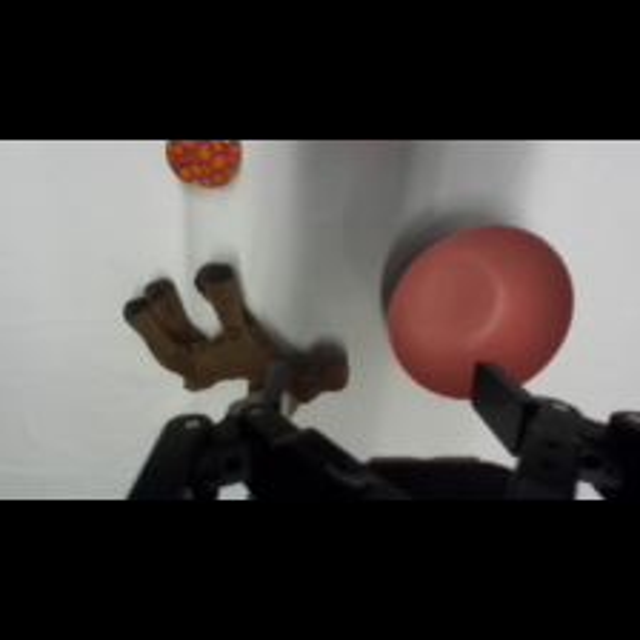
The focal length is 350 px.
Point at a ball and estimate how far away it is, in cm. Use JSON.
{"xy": [204, 158], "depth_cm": 30.8}
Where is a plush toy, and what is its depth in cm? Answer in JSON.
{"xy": [230, 335], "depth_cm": 34.6}
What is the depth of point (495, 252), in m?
0.35
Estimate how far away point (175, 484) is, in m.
0.08
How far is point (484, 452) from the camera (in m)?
0.44
